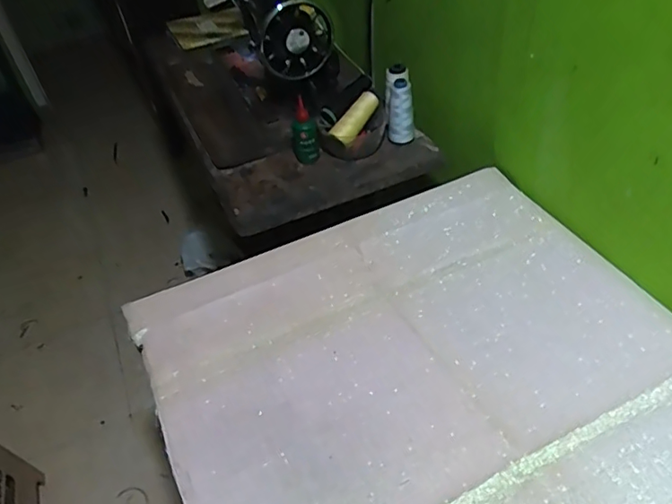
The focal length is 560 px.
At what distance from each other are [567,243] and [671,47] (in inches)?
11.59

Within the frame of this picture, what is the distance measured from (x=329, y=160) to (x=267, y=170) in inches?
4.51

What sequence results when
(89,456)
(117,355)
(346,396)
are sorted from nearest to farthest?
(346,396)
(89,456)
(117,355)

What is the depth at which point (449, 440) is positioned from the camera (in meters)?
0.591

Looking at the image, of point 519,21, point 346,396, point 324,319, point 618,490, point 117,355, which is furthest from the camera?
point 117,355

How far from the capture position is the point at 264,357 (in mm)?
703

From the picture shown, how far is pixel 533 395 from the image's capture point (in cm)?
62.1

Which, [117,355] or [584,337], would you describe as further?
[117,355]

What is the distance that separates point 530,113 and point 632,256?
26.6cm

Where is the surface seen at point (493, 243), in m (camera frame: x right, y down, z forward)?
(0.228, -0.012, 0.807)

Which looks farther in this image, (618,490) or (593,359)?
(593,359)

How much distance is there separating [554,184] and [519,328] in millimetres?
259

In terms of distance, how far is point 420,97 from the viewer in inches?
40.81

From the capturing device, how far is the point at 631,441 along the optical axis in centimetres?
57.2

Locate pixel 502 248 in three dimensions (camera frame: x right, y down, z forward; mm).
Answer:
(241, -5, 801)

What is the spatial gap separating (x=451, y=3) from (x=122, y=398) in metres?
1.349

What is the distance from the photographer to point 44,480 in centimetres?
144.8

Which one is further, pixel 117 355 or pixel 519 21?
pixel 117 355

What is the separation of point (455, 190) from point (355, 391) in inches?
15.70

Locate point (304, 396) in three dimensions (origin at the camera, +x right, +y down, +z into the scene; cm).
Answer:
(-3.7, 17.1, 65.3)

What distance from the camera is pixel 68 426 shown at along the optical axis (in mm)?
1598

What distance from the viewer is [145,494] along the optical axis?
136.8 centimetres

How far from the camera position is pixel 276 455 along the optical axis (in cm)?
60.0
